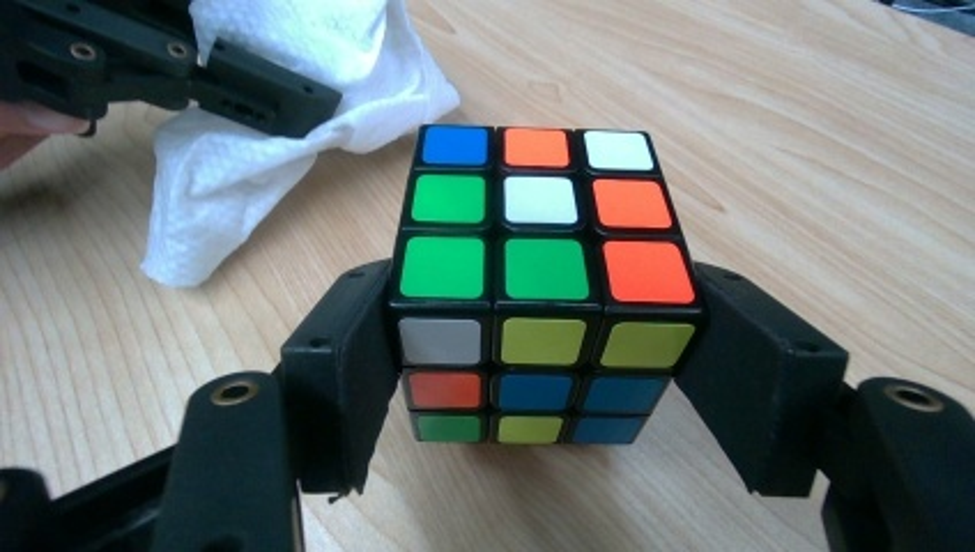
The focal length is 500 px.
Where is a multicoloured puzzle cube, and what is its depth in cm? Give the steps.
Pixel: (546, 307)
Edges: (392, 281), (697, 290)
Span in pixels = sqrt((697 - 392)**2 + (290 - 281)**2) = 305 px
Actual span ~ 4.8 cm
Distance from the camera = focal length * actual span / span in pixels = 500 * 4.8 / 305 = 7.9 cm
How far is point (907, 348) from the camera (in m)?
0.15
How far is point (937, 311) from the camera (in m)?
0.16
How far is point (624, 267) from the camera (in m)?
0.08
